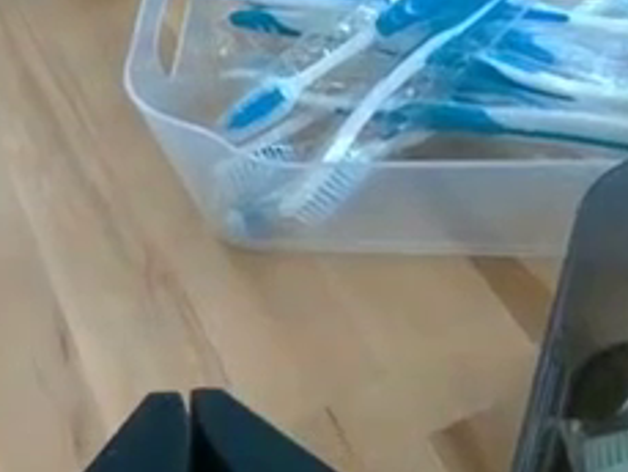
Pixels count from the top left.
less depth (point column 250, row 267 vs point column 105, row 4) ... Point column 250, row 267
camera depth of point column 352, row 207 ... 29.8 cm
point column 56, row 171 distance from lens ... 35.8 cm
Euclidean point column 352, row 207–point column 305, row 12 ... 7.7 cm
spatial distance point column 330, row 327 to point column 56, row 171 ... 13.5 cm
point column 305, row 12 depth estimate ... 32.7 cm
